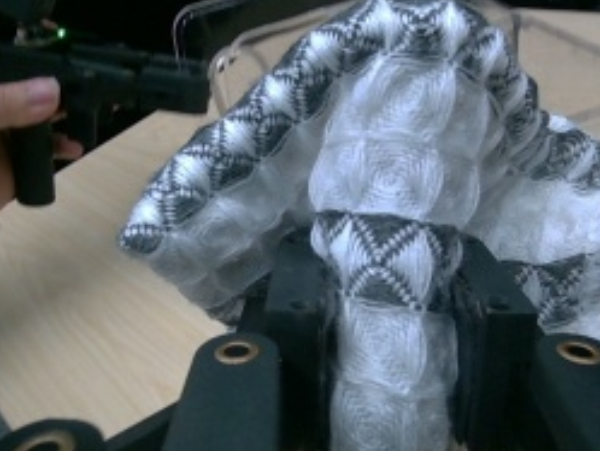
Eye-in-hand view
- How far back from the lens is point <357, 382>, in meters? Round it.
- Depth: 0.08 m.
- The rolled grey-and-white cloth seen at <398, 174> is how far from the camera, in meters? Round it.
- It's about 0.08 m away.
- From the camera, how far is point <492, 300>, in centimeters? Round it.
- About 7 cm from the camera.
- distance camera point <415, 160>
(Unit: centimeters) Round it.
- Approximately 8 cm.
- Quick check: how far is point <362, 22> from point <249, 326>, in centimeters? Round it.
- Estimated: 5 cm.
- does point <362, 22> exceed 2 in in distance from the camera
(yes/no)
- Yes
